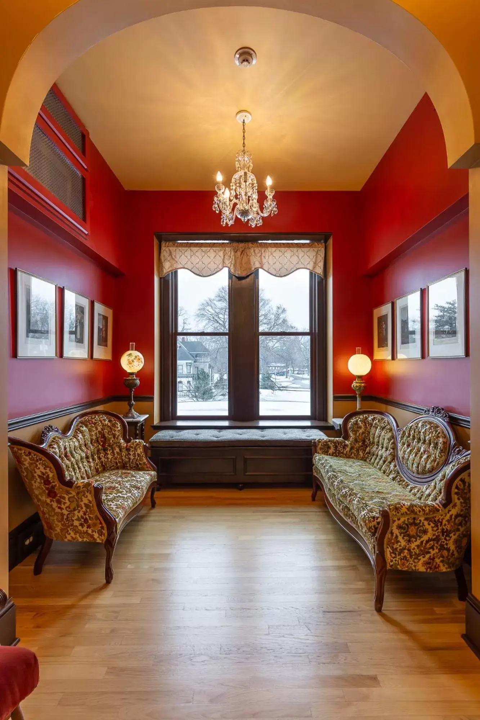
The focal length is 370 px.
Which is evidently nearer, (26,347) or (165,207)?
(26,347)

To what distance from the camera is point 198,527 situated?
3342 mm

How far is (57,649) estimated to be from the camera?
1.94 metres

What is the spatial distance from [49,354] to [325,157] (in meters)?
3.55

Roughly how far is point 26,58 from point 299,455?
159 inches

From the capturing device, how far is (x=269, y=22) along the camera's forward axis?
251 centimetres

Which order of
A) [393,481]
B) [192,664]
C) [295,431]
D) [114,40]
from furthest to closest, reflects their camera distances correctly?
[295,431] > [393,481] > [114,40] > [192,664]

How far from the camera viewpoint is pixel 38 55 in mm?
1790

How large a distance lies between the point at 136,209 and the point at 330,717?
17.0 feet

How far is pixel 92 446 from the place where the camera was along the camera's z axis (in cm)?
355

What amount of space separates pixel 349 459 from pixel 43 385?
304 centimetres

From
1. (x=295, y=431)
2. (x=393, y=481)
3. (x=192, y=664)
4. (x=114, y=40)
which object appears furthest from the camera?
(x=295, y=431)

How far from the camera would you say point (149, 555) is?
2857 millimetres

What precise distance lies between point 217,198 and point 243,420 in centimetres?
304

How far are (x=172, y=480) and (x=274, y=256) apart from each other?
3.22 m

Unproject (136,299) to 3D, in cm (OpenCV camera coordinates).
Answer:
(-138, -81, 494)

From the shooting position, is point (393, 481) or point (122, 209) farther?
point (122, 209)

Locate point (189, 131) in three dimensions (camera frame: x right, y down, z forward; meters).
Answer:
(-0.50, -2.27, 3.66)

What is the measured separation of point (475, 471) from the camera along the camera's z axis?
2.00m

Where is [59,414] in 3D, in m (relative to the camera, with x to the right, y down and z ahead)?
(-1.66, 0.51, 3.41)

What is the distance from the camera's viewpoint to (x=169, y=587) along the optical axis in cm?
245

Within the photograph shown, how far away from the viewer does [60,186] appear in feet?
10.5

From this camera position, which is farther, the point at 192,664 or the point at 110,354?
the point at 110,354
